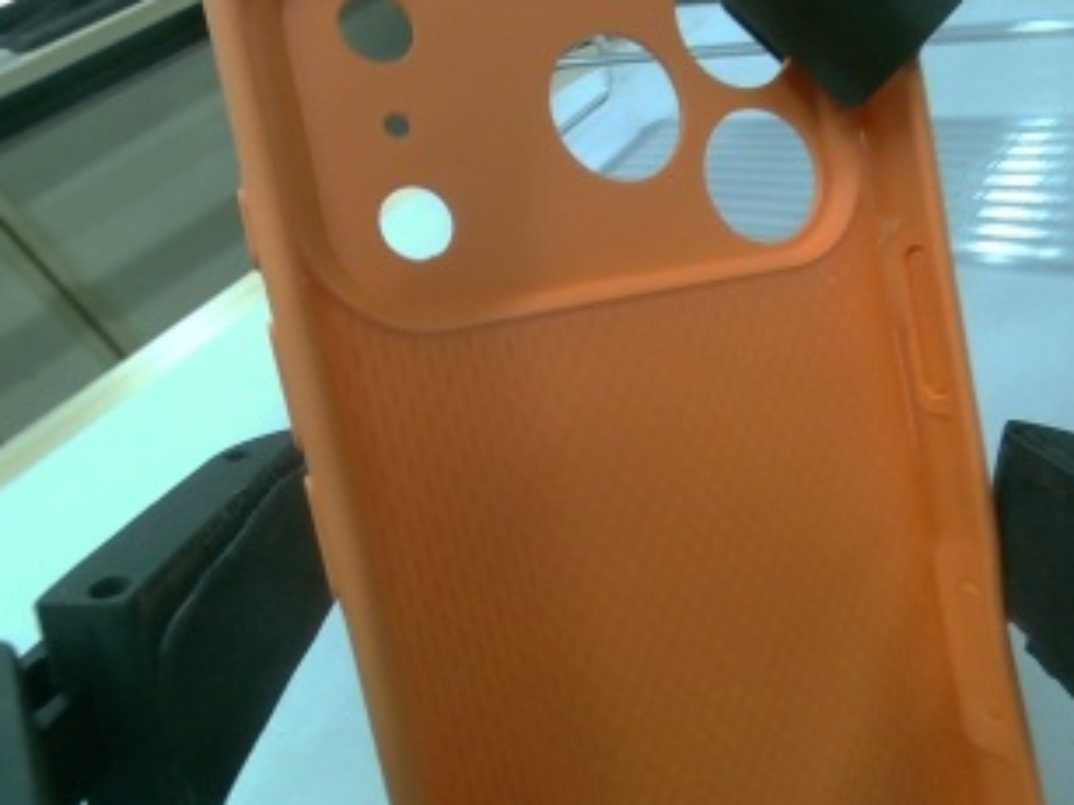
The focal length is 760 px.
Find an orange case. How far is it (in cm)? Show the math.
Pixel: (634, 421)
Opposite edges: (311, 463), (964, 354)
Span in pixels = √((964 − 311)² + (463 − 354)²) = 662 px
Physical span ≈ 6.9 cm
Distance = focal length × physical span ÷ span in pixels = 760 × 6.9 ÷ 662 = 7.9 cm
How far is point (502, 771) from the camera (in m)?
0.078
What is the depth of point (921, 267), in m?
0.084
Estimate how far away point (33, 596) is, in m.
0.267
